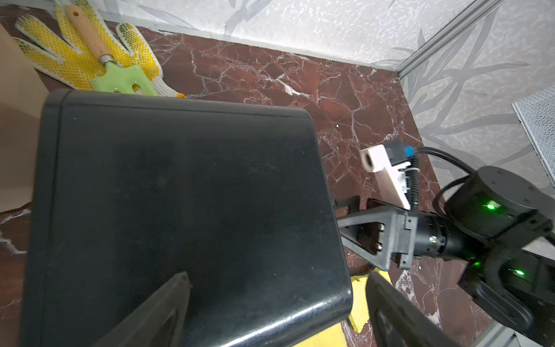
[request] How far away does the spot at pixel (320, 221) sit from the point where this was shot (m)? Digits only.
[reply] 0.162
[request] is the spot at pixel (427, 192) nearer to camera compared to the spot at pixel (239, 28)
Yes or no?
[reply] no
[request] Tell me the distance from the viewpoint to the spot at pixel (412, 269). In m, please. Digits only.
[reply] 0.437
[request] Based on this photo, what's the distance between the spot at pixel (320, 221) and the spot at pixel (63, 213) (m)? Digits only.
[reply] 0.161
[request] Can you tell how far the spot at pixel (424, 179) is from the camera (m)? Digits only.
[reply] 0.548
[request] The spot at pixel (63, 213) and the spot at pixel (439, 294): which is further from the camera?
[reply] spot at pixel (439, 294)
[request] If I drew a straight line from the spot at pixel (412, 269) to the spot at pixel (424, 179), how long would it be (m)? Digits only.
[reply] 0.245
